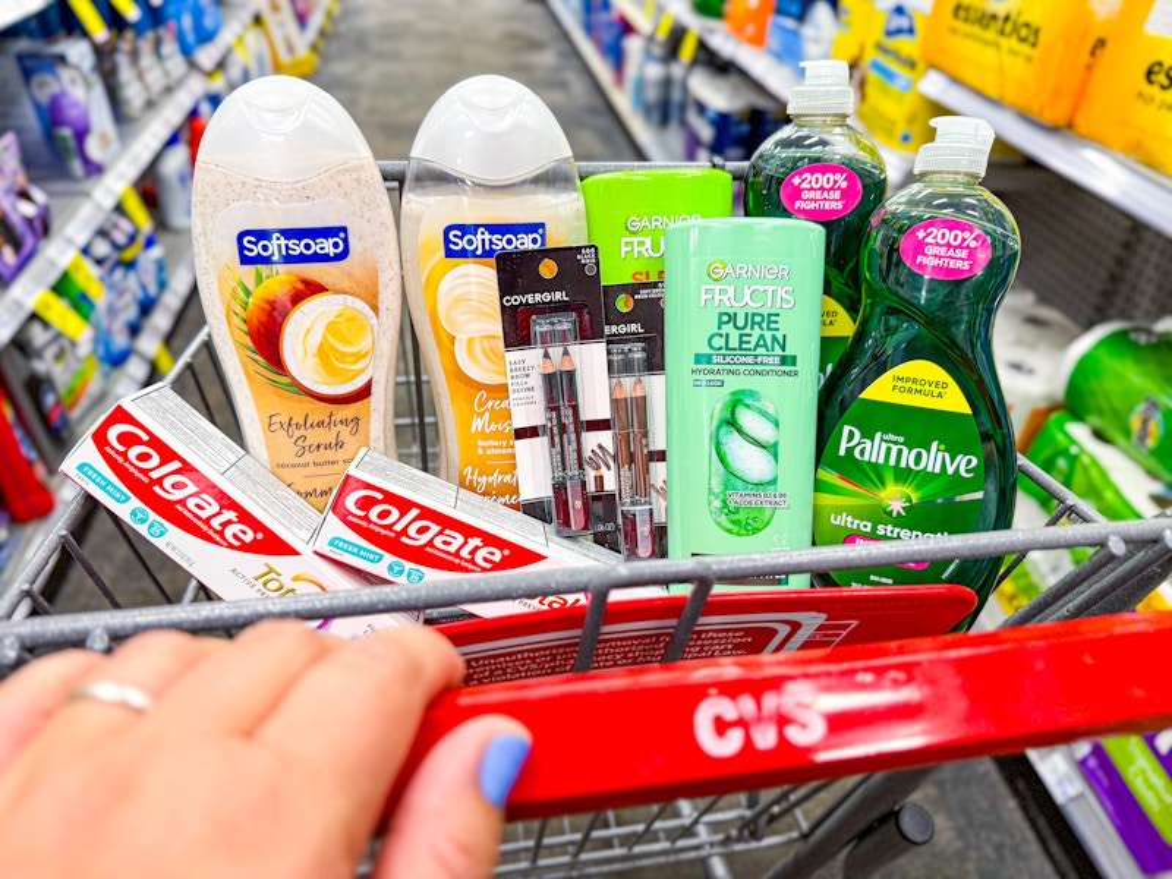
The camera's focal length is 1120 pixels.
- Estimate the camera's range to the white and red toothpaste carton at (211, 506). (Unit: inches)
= 19
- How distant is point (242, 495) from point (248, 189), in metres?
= 0.14
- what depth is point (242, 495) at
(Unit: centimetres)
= 47
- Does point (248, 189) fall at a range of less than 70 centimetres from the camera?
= Yep.
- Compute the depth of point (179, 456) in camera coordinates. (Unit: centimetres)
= 47
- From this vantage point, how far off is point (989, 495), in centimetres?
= 49
